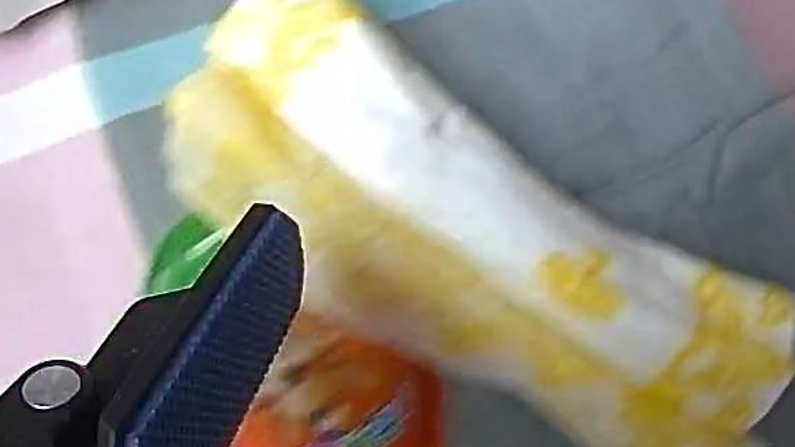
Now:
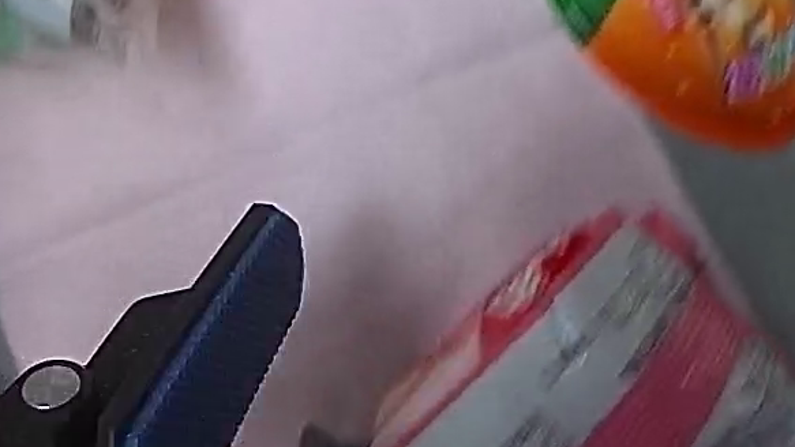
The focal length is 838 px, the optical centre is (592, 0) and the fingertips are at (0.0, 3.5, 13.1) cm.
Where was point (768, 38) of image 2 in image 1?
[342, 428]
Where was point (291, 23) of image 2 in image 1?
out of view
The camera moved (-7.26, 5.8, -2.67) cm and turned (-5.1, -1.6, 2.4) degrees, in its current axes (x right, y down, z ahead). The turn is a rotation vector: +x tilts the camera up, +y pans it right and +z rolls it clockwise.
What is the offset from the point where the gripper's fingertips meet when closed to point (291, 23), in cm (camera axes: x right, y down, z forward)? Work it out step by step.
In image 1: out of view, so can't triangulate
Depth by eye: about 15.6 cm
Right of the camera: about -5.9 cm
Down from the camera: about 0.5 cm
Offset = (right, down, depth) - fingertips = (-5.9, 0.5, 15.6) - (0.0, 3.5, 13.1) = (-5.9, -3.0, 2.5) cm
Between the fingers? no
